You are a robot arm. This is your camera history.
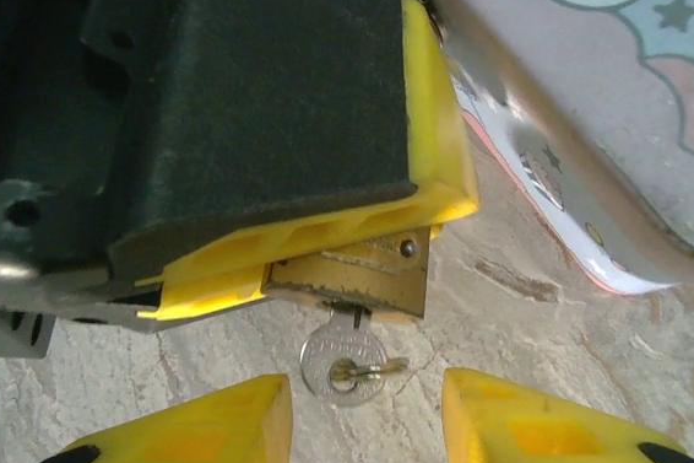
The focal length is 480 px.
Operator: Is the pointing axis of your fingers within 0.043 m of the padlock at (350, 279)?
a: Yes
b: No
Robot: a
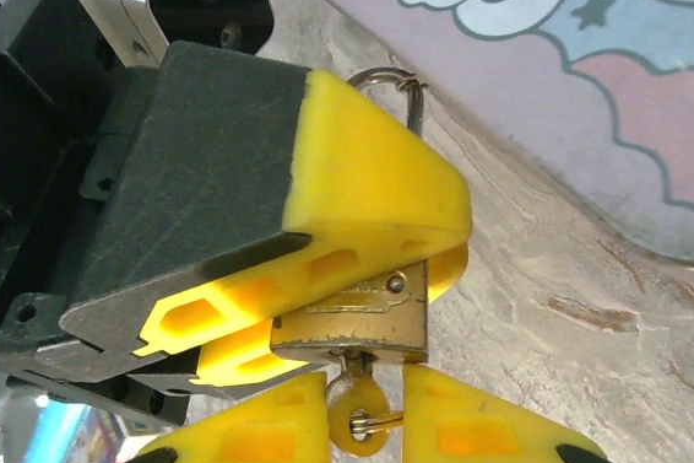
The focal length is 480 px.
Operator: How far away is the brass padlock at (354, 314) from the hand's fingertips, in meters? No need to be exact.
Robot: 0.02 m
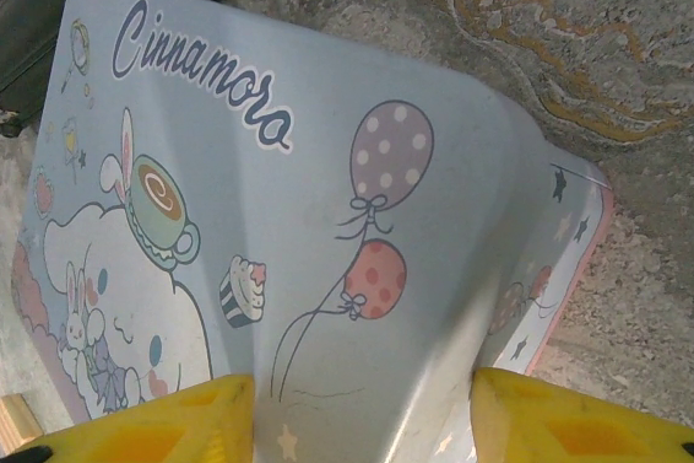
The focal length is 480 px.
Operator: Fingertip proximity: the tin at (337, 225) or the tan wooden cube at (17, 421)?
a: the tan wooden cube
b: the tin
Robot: b
